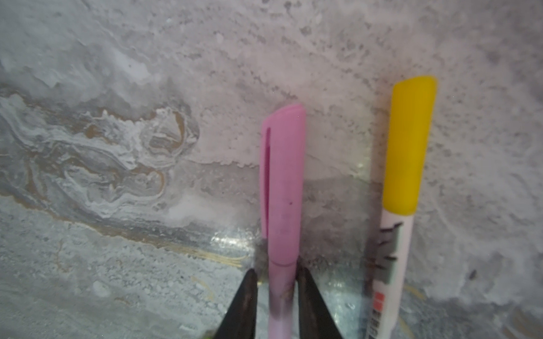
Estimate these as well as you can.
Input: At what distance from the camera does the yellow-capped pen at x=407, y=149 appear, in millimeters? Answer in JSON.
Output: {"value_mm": 66}
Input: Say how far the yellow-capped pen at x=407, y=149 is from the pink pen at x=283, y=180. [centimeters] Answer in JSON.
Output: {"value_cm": 4.2}
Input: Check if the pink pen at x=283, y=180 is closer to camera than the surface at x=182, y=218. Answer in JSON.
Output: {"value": true}
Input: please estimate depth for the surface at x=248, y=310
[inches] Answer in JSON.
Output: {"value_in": 2.9}
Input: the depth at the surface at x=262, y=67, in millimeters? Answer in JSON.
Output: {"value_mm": 78}
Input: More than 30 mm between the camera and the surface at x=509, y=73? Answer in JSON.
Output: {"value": true}
